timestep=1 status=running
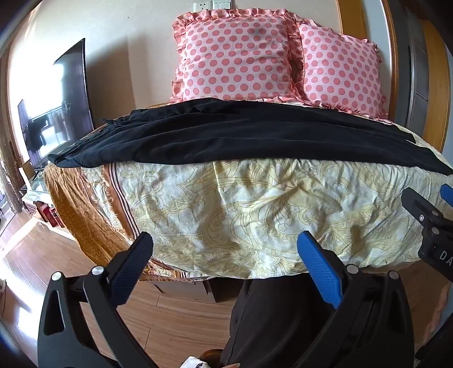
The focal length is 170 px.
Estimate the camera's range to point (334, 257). Roughly 0.07 meters
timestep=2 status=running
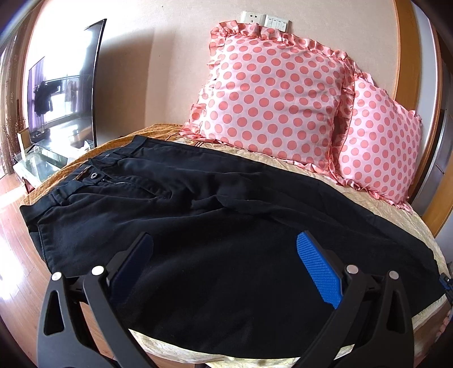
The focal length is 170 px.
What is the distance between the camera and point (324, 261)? Roughly 0.07 meters
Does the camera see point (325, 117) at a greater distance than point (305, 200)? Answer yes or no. Yes
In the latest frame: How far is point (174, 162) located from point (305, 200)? Roughly 0.28 meters
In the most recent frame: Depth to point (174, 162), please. Roughly 0.35 meters
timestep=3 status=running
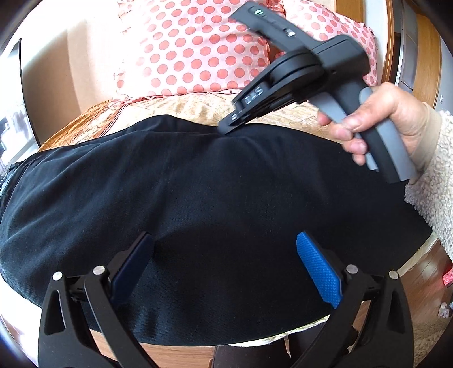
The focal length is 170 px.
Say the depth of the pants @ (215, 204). Roughly 0.14 meters
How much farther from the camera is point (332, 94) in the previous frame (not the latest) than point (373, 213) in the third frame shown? 0.29 meters
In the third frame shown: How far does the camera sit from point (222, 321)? Roughly 0.08 meters
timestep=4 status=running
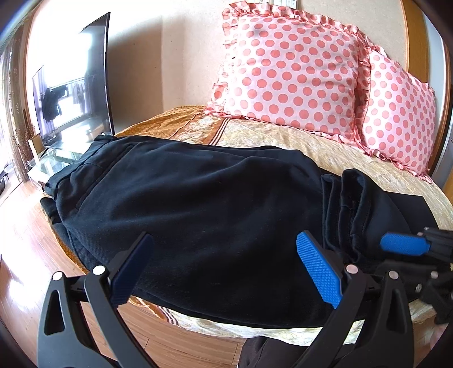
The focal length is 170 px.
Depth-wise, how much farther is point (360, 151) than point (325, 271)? Roughly 0.32 meters
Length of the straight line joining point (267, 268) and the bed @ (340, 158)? Roughly 0.33 meters
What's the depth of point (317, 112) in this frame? Roughly 0.42 meters
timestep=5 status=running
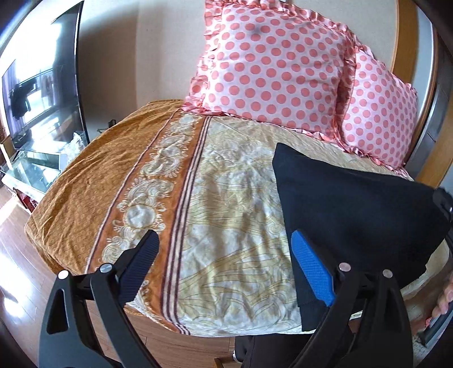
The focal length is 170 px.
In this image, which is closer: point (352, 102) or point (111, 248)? Point (111, 248)
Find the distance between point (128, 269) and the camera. Roughly 0.07 meters
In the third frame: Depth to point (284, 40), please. Roughly 0.10 meters
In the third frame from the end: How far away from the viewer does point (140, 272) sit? Roughly 0.08 meters
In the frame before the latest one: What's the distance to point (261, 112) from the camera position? Roughly 0.47 meters
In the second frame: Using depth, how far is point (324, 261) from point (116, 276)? Roughly 0.10 meters
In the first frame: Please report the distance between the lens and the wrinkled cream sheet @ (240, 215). Roughly 0.21 meters
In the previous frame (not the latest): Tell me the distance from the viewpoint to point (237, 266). Roughly 0.13 meters
